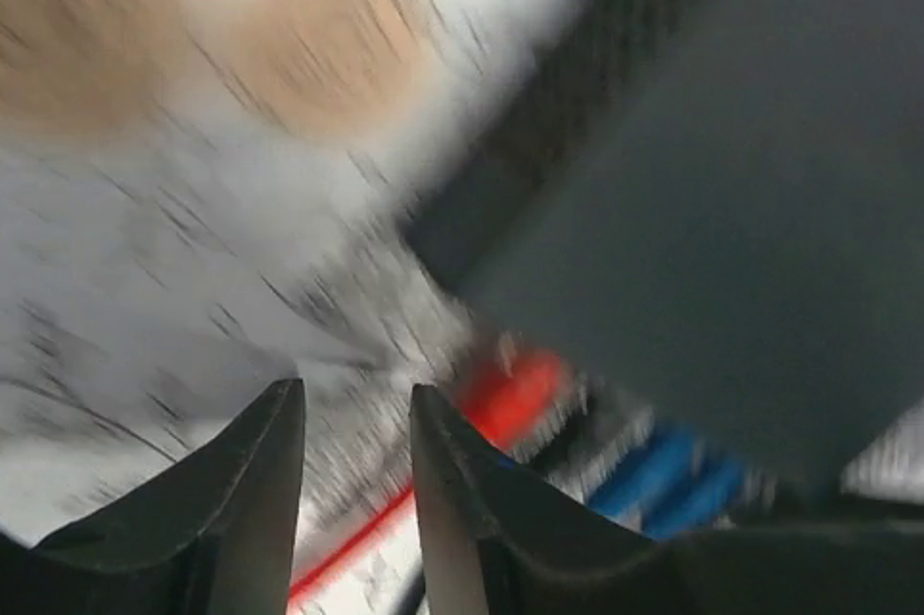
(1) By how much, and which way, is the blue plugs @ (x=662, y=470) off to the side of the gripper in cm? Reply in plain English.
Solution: Best guess: 7.7 cm to the right.
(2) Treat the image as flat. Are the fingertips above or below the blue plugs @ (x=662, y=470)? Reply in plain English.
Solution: In the image, the fingertips are above the blue plugs @ (x=662, y=470).
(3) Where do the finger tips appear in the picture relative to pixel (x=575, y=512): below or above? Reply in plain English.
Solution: In the picture, the finger tips are above pixel (x=575, y=512).
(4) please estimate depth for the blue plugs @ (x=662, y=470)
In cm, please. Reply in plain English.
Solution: The blue plugs @ (x=662, y=470) sits about 18.7 cm away.
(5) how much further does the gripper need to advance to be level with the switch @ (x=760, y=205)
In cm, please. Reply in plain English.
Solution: 2.1 cm ahead.
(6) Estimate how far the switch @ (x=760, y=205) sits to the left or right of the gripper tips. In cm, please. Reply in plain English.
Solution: Probably 7.4 cm to the right.
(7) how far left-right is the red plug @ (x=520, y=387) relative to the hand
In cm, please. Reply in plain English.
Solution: That's 3.7 cm to the right.
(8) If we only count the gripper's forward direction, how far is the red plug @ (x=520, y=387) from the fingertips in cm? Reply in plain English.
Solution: It's 1.2 cm.
